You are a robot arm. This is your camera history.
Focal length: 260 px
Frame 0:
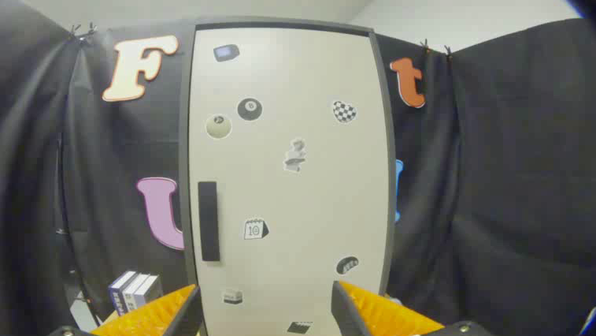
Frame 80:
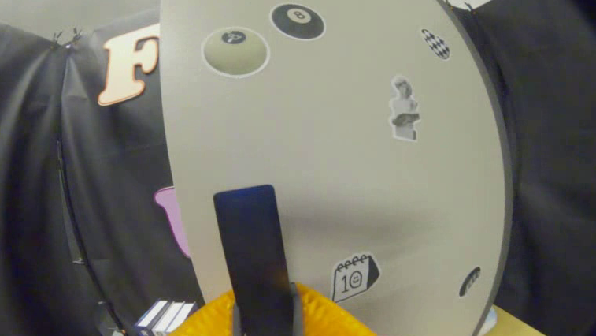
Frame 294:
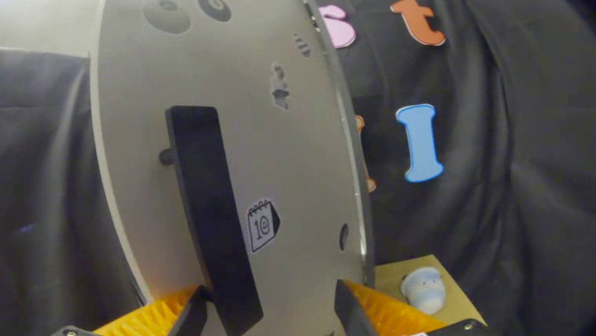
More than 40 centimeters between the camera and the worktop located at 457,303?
Yes.

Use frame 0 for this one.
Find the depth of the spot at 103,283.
Approx. 68.4 centimeters.

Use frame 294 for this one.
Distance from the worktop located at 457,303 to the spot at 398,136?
Approx. 66.6 centimeters.

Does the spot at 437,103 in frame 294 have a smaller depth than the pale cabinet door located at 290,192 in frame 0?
No.

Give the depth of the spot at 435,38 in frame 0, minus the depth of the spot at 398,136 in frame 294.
40.3 centimeters.

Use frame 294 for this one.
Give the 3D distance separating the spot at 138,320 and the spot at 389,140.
Approx. 92.5 centimeters.

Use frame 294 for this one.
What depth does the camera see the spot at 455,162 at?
Approx. 87.8 centimeters.

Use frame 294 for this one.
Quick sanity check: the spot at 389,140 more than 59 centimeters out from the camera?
Yes.

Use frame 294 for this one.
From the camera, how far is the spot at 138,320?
Approx. 8.5 centimeters.

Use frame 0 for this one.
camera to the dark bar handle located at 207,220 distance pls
Approx. 37.9 centimeters.

